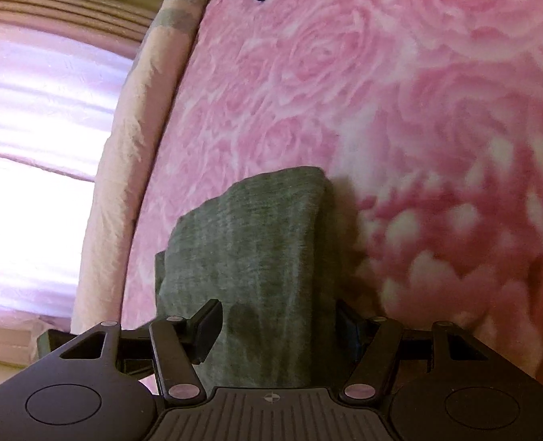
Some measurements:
Q1. How far from the camera would you say the pale pink quilt at <128, 149> is?
Options: 0.164 m | 0.311 m | 0.590 m
A1. 0.590 m

Q2. What is the distance between the camera and the spot at pixel <417, 215>?
Options: 0.058 m | 0.028 m | 0.251 m | 0.121 m
A2. 0.121 m

Q3. Tell me the distance between the camera and the spot at pixel <344, 241>.
Options: 0.292 m | 0.152 m
A3. 0.152 m

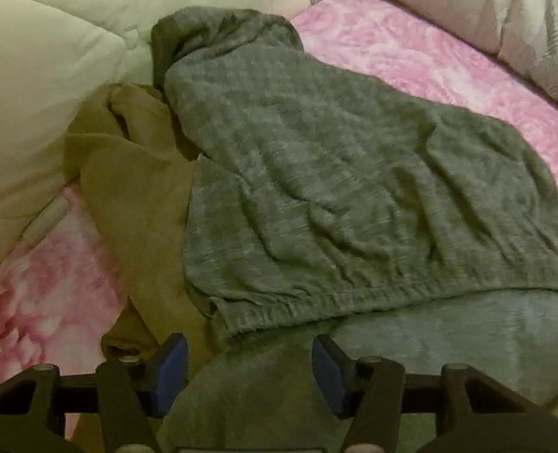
Q4. How far from the camera would you say the grey checked garment at <364, 185> is?
Options: 0.240 m | 0.156 m
A4. 0.240 m

Q5. What is the distance between the camera and the spot at pixel <322, 195>?
Options: 0.136 m | 0.235 m
A5. 0.235 m

Q6. Tell me the distance between the camera and the spot at pixel <519, 416>.
Options: 0.063 m | 0.102 m
A6. 0.063 m

